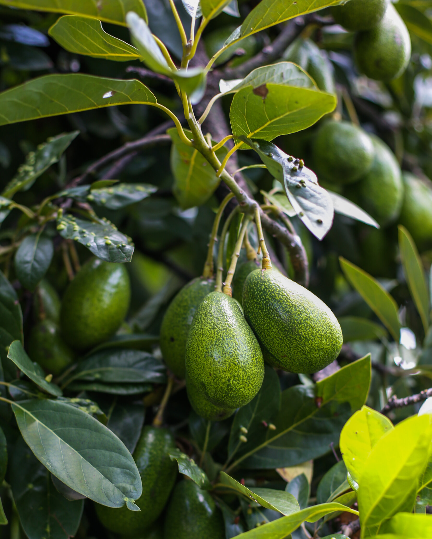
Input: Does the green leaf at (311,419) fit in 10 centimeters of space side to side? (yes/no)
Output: yes
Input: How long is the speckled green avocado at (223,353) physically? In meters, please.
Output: About 0.093 meters.
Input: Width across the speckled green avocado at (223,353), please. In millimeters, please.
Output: Close to 59 millimeters.
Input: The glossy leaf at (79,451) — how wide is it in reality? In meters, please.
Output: Around 0.060 meters across.
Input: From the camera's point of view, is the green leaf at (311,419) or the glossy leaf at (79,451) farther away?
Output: the green leaf
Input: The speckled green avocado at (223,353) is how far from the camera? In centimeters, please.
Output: I'd estimate 45.3 centimeters.
